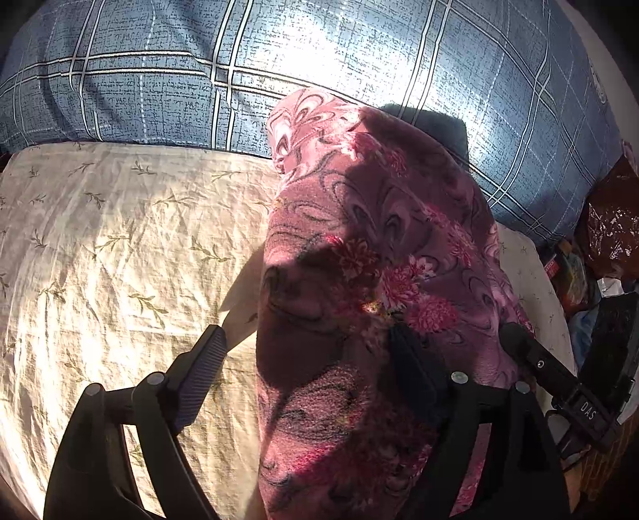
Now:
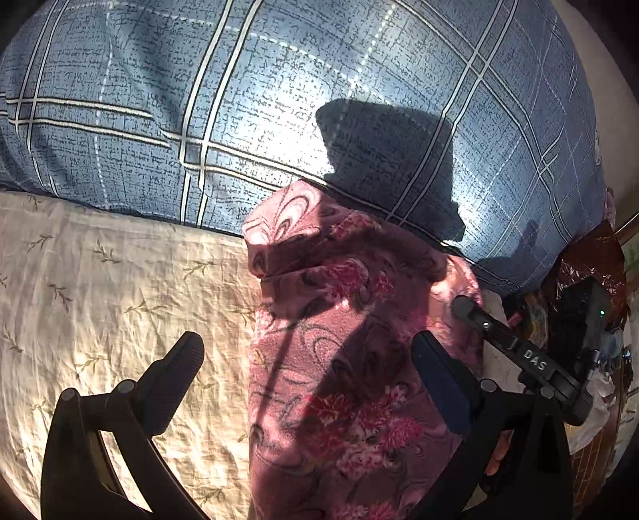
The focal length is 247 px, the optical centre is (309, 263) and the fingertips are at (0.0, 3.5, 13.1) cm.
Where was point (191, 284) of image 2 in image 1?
[218, 184]
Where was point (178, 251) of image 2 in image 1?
[208, 165]
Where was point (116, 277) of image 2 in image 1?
[149, 182]
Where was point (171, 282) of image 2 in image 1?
[200, 183]
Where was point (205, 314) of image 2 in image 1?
[230, 203]
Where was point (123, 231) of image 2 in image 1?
[159, 154]
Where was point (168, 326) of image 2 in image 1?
[193, 211]
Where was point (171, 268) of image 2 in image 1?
[201, 175]
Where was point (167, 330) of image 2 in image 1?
[191, 214]
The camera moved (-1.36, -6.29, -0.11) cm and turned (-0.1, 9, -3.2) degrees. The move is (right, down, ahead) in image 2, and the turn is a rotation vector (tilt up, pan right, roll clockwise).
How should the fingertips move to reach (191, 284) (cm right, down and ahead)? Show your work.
In image 1: (218, 184)
Lens distortion: too large to triangulate
Depth by eye ~ 14.2 cm
Right of the camera ~ -7.5 cm
Down from the camera ~ 1.3 cm
Offset = (right, down, depth) - fingertips = (-7.5, 1.3, 14.2) - (0.0, 3.5, 13.1) = (-7.5, -2.2, 1.1) cm
Would the fingertips close on that exact spot? no
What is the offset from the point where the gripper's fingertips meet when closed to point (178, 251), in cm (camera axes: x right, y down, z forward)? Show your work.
In image 1: (208, 165)
Lens distortion: too large to triangulate
Depth by eye ~ 14.7 cm
Right of the camera ~ -8.7 cm
Down from the camera ~ -0.7 cm
Offset = (right, down, depth) - fingertips = (-8.7, -0.7, 14.7) - (0.0, 3.5, 13.1) = (-8.7, -4.2, 1.6) cm
Would the fingertips close on that exact spot? no
